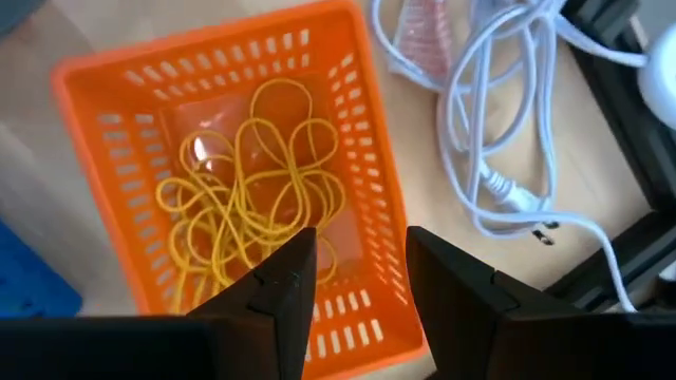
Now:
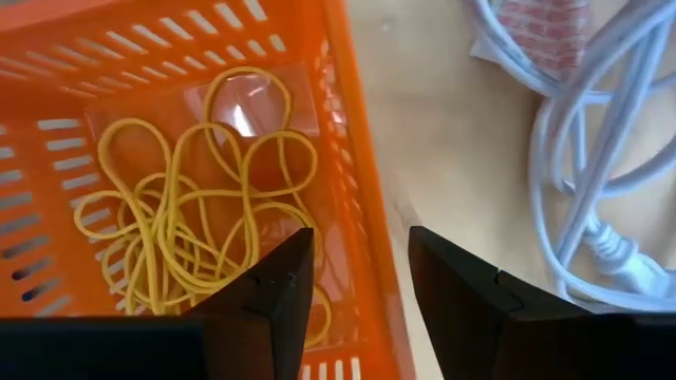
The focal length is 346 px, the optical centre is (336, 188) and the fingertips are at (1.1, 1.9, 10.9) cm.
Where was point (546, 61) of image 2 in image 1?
[432, 70]
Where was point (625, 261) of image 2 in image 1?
[508, 193]
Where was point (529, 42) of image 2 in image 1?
[419, 60]
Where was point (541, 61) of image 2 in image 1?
[429, 70]
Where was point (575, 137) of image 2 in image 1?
[460, 117]
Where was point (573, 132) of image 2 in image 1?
[458, 113]
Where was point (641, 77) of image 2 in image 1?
[482, 77]
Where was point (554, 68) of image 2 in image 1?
[437, 73]
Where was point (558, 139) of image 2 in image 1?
[448, 119]
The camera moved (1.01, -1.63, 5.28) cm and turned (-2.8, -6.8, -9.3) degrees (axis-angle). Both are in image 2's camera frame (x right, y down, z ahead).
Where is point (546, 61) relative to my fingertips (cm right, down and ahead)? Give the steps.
Same point in image 1: (432, 70)
Lens distortion: small
Corrected for the turn = (432, 70) rotated by (2.8, 6.8, 9.3) degrees = (501, 67)
Disparity in x = 501 - 546 = -45 px
Pixels from centre = 501 - 336 = 165 px
Depth = (focal length · move right - pixels from centre · move ahead) / disparity = (346 · 1.01 - 165 · 5.28) / (-45) = (349.46 - 871.2) / (-45) = -521.74 / (-45) = 11.6 cm
Right of the camera = (x - centre x) · depth / focal length = (546 - 336) · 11.6 / 346 = 7.0 cm
Down from the camera = (y - centre y) · depth / focal length = (61 - 188) · 11.6 / 346 = -4.3 cm
Offset = (right, down, depth) - fingertips = (7.0, -4.3, 11.6) - (1.1, 1.9, 10.9) = (5.9, -6.2, 0.7) cm
If I closed now, would that point be between the fingertips? no
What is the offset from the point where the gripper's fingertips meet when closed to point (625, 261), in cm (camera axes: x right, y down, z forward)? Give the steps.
Same point in image 1: (508, 193)
Lens distortion: small
Corrected for the turn = (508, 193) rotated by (2.8, 6.8, 9.3) degrees = (560, 209)
Disparity in x = 560 - 625 = -65 px
Pixels from centre = 560 - 336 = 224 px
Depth = (focal length · move right - pixels from centre · move ahead) / disparity = (346 · 1.01 - 224 · 5.28) / (-65) = (349.46 - 1182.72) / (-65) = -833.26 / (-65) = 12.8 cm
Right of the camera ≈ 10.9 cm
Down from the camera ≈ 2.7 cm
Offset = (right, down, depth) - fingertips = (10.9, 2.7, 12.8) - (1.1, 1.9, 10.9) = (9.8, 0.8, 1.9) cm
If I closed now, would that point be between the fingertips? no
